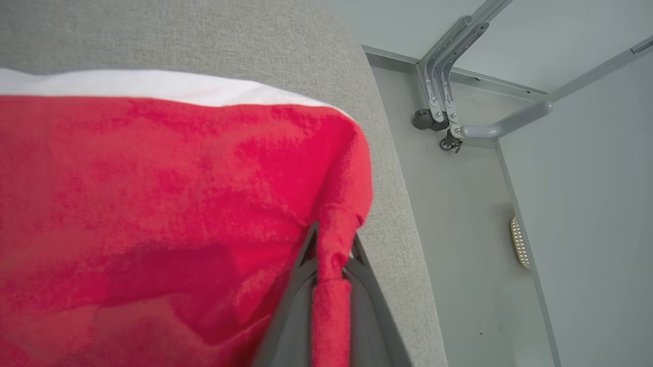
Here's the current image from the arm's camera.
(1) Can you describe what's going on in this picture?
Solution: A gripper is pinching the edge of a red cloth with a white border or underside, which lies on a grey, fabric-like surface. Off to the right, beyond the edge of that surface, there is a pale floor with metal legs on wheels and light panels.
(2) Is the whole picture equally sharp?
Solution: No, the gripper's fingers near the bottom look blurry while much of the rest is fairly clear.
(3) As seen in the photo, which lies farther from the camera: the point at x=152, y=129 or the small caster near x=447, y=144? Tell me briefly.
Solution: The small caster near x=447, y=144 is the farther one.
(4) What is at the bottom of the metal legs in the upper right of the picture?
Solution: Dark caster wheels
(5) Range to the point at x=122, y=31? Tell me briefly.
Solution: Estimated at 13.9 cm.
